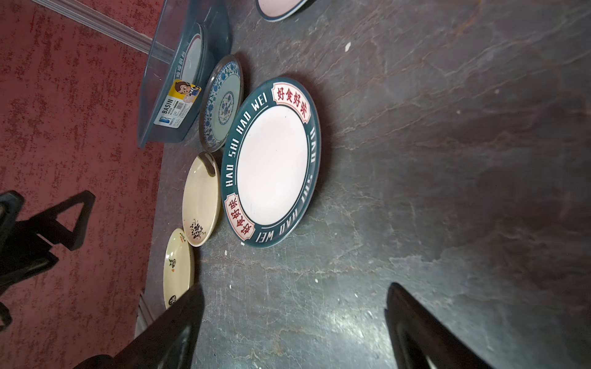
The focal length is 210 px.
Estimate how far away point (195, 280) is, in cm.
37.1
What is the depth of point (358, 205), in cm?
16.6
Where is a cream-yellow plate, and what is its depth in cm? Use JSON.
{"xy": [179, 268], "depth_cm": 42.3}
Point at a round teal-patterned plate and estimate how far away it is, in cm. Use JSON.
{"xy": [271, 151], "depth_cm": 24.9}
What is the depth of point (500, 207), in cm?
10.9
